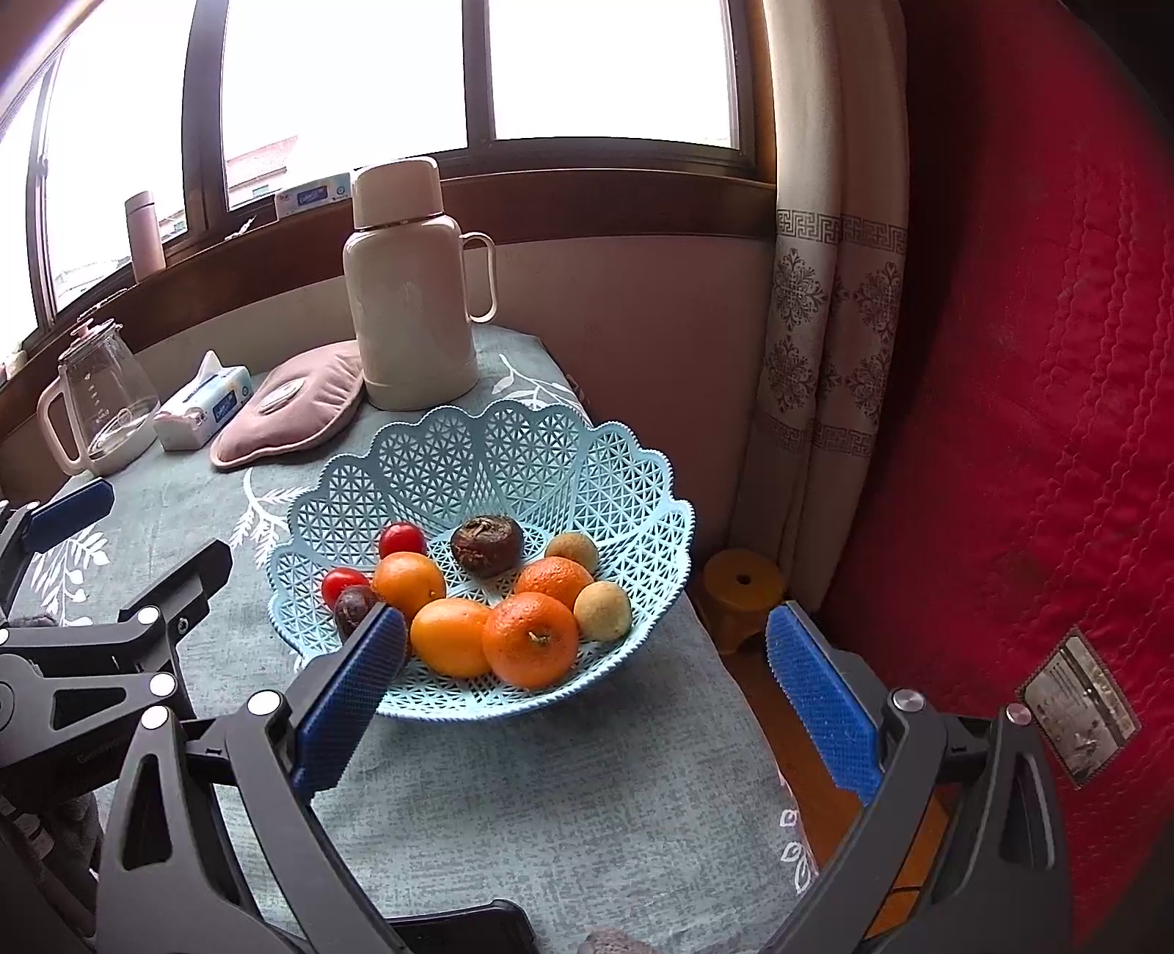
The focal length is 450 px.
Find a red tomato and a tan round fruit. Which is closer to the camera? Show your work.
Red tomato: pixel (344, 574), depth: about 19.8 cm
Tan round fruit: pixel (601, 607), depth: about 17.7 cm
Comparison: 17.7 < 19.8
Closer: tan round fruit
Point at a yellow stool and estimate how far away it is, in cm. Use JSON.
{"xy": [739, 591], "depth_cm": 94.3}
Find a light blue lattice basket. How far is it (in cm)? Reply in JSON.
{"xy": [544, 468], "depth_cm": 29.2}
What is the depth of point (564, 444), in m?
0.288
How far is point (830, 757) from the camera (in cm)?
7.0
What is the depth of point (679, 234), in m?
0.668
